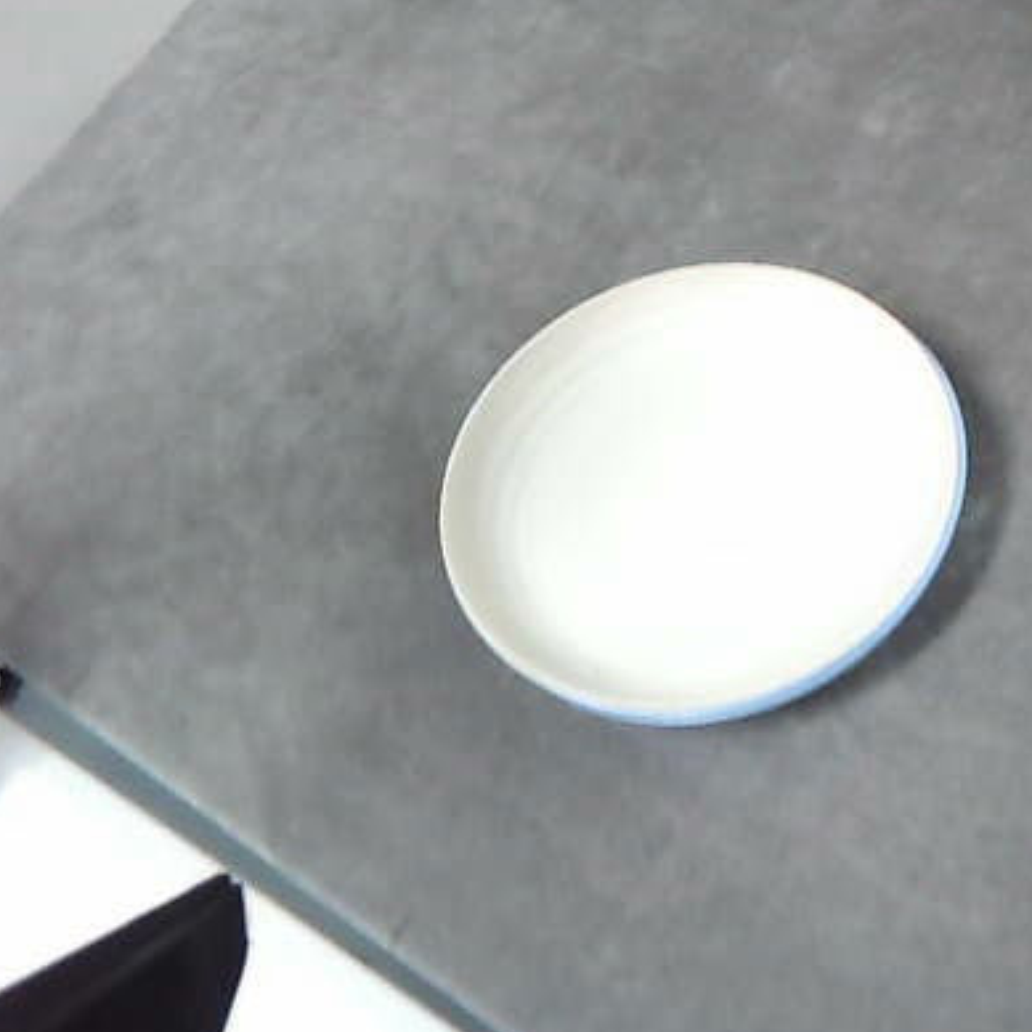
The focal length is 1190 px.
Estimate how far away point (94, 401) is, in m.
0.63
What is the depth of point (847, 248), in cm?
52.8
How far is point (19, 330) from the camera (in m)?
0.68
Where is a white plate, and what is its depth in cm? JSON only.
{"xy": [701, 494], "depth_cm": 47.8}
